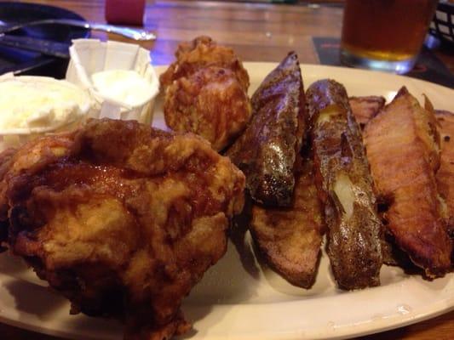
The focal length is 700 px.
which farther the breaded chicken skin at (208,105) vs the fluted paper cup at (109,61)	the fluted paper cup
the breaded chicken skin at (208,105) span across	0.05 meters
the fluted paper cup at (109,61) width across	0.05 meters
d(the sour cream at (123,86), the fluted paper cup at (109,61))	0.04 meters
